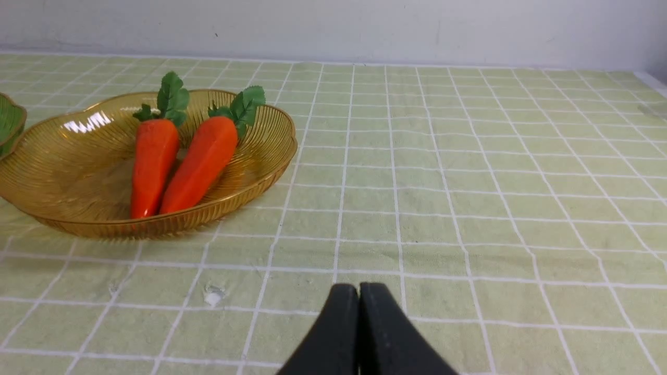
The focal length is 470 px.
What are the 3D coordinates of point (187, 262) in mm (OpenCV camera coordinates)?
(-115, 49, 351)

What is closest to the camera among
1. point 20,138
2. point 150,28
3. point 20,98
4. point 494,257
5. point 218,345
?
point 218,345

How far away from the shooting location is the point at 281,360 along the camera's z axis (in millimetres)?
280

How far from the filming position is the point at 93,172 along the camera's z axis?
0.451 metres

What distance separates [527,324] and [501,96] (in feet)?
1.369

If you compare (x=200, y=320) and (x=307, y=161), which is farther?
(x=307, y=161)

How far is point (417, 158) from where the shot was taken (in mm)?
494

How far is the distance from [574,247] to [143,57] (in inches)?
26.79

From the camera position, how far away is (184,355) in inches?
11.10

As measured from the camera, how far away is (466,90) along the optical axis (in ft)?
2.186

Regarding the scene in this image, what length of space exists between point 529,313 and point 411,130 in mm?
284

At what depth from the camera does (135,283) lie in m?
0.333

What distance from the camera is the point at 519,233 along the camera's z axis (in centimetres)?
39.1

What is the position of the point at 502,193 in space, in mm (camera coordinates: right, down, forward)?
(148, -2, 443)

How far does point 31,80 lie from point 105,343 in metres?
0.535

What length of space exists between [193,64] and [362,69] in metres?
0.264

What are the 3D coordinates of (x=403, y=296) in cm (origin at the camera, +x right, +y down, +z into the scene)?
(4.1, 6.9, 32.6)

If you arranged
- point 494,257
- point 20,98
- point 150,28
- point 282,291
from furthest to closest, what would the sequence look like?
1. point 150,28
2. point 20,98
3. point 494,257
4. point 282,291

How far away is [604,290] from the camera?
338 millimetres

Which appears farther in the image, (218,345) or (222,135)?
(222,135)

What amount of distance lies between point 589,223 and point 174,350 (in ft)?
1.117

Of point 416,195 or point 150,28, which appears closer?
point 416,195

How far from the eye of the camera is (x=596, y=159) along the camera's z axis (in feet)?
1.648
